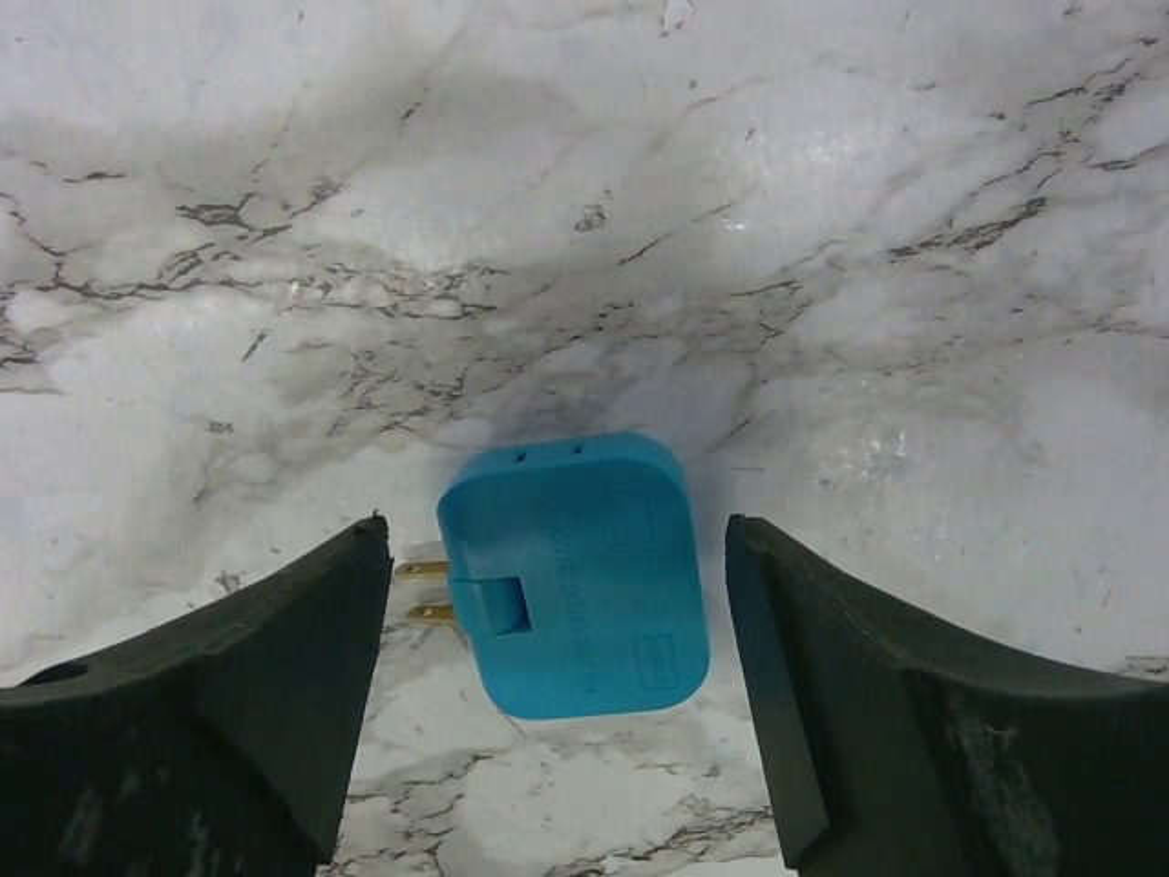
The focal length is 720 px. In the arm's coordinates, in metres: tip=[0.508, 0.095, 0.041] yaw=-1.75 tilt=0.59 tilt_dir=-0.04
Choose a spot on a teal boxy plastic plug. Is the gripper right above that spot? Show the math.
Teal boxy plastic plug: at (567, 534)
Going straight down, the gripper lands at: (565, 526)
Gap right in the image: about 0.000 m
Gap up in the image: about -0.002 m
Image right, in the arm's axes = (cos(yaw), sin(yaw)) = (cos(-1.75), sin(-1.75)) = (-0.178, -0.984)
Image up, in the arm's axes = (-sin(yaw), cos(yaw)) = (0.984, -0.178)
Move = gap right * image right + gap up * image up = 0.000 * (-0.178, -0.984) + (-0.002) * (0.984, -0.178) = (-0.002, 0.000) m
Goal = tip + move = (0.508, 0.095) + (-0.002, 0.000) = (0.506, 0.095) m
Length of the move = sqrt((-0.002)^2 + 0.000^2) = 0.002 m
Lined up (within 0.02 m)? 0.002 < 0.02, so yes
